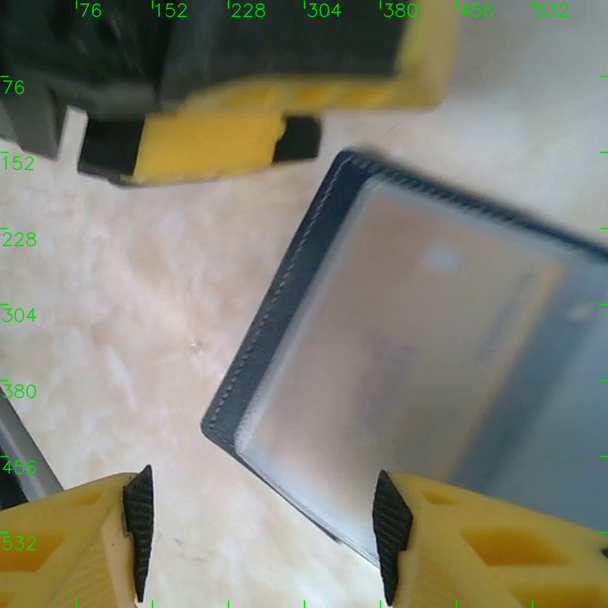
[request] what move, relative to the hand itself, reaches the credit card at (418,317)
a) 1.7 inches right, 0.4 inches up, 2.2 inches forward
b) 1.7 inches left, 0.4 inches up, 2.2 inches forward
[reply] a)
